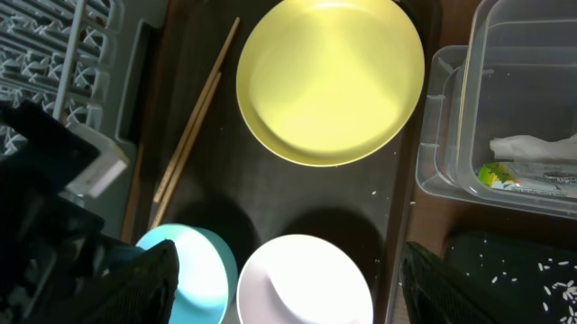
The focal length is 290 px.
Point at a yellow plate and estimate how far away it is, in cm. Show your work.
Location: (331, 72)
Endpoints: (236, 83), (422, 83)
Apparent span = 422 - 236 = 186 px
Physical span: about 18.4 cm
Depth = focal length * physical span / apparent span = 290 * 18.4 / 186 = 28.7 cm
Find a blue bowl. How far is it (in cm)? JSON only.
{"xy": [207, 270], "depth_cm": 32.6}
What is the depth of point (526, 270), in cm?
24.3
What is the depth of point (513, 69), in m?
0.256
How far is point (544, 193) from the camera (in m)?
0.219
